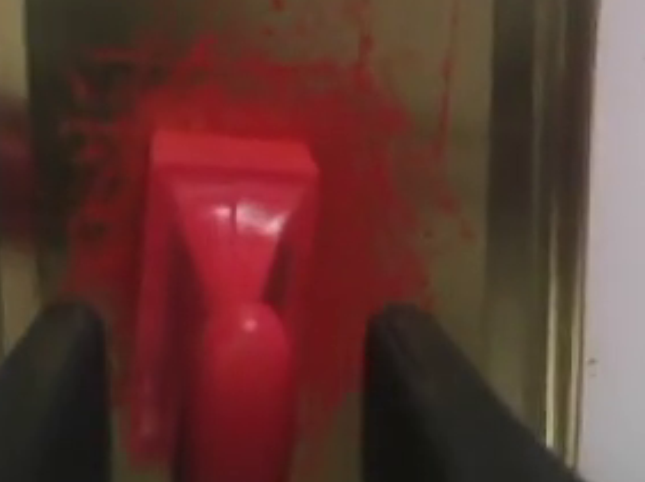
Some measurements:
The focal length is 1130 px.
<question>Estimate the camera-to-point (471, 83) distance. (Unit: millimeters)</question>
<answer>162mm</answer>
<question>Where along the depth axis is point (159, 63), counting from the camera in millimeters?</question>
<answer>153mm</answer>
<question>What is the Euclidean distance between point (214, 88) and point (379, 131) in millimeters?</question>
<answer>25mm</answer>
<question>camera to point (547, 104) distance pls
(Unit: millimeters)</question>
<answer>162mm</answer>
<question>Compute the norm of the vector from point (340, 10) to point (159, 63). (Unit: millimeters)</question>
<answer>26mm</answer>
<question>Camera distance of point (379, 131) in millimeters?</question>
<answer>162mm</answer>
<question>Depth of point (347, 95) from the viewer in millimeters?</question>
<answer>159mm</answer>
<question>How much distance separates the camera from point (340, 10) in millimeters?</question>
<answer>156mm</answer>
